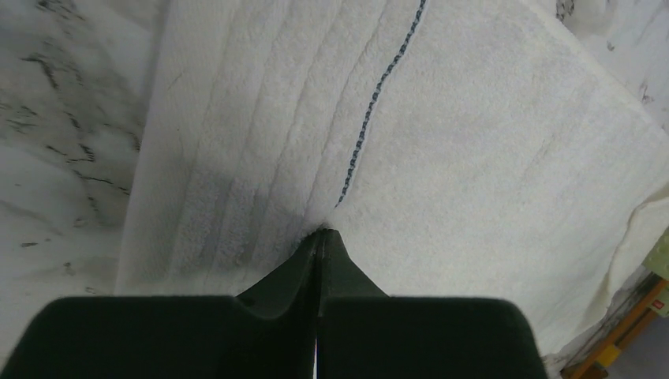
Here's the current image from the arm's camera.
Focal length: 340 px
What's the distance from my viewpoint to the spot at (584, 340)? Roughly is fine. Write numbers in words.
=> sixty-one centimetres
Estimate the camera's range to the spot at (532, 251). Roughly is fine. Write numbers in words.
=> twenty-six centimetres
Guess how far the spot at (603, 59) is from the lens. Roughly is fine. Write numbers in words.
=> nineteen centimetres
What distance separates the spot at (603, 59) from the spot at (599, 350)? Roughly is fine. Write numbers in words.
=> sixty-nine centimetres
Let me know the depth of the spot at (622, 227). Roughly is fine. Write numbers in words.
=> thirty-four centimetres
Say which is more distant from the camera: the spot at (599, 350) or the spot at (102, 203).
=> the spot at (599, 350)
Has the spot at (255, 326) got more than 3.1 centimetres of space between it and the camera?
=> yes
